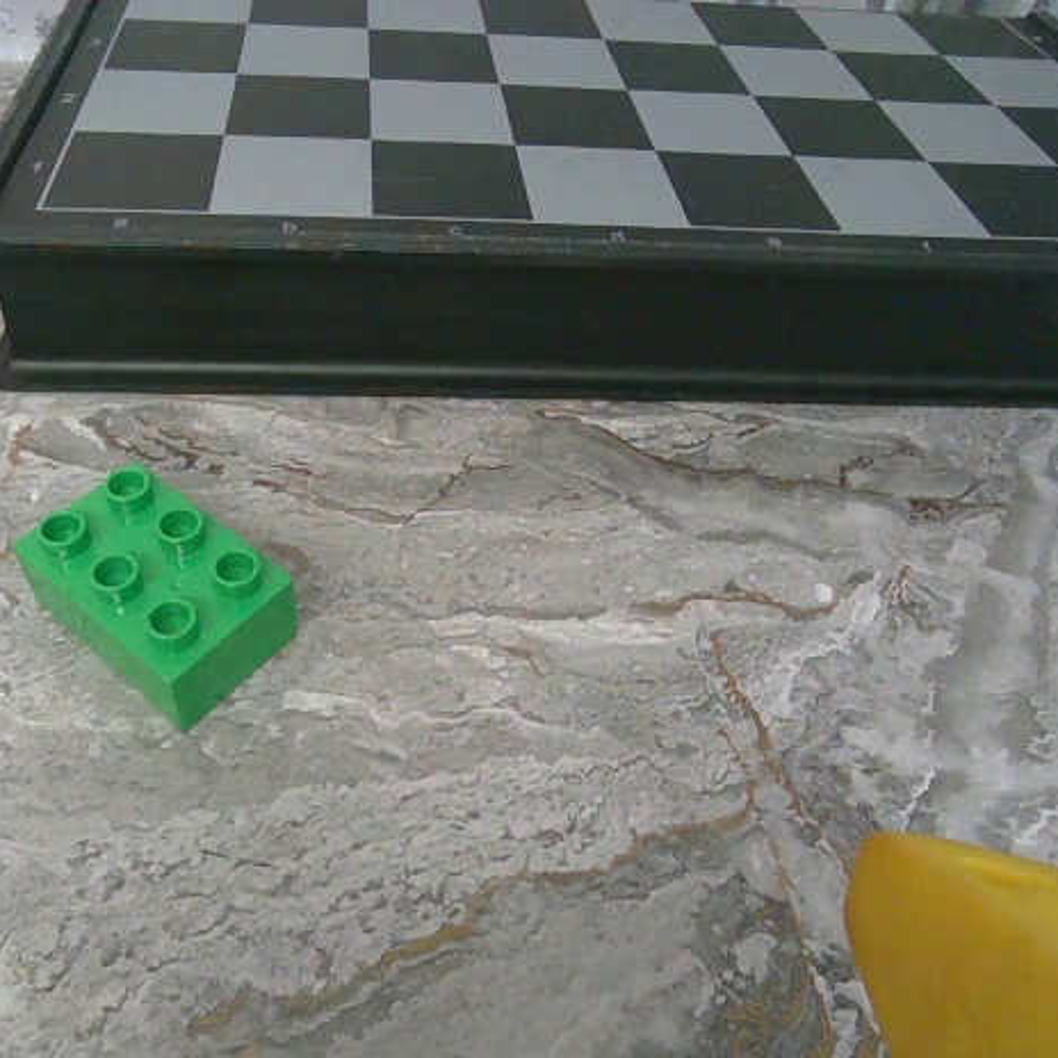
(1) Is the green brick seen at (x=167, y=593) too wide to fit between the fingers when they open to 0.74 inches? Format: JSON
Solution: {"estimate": true}
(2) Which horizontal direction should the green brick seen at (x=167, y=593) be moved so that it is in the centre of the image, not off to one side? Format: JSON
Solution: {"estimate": "right"}
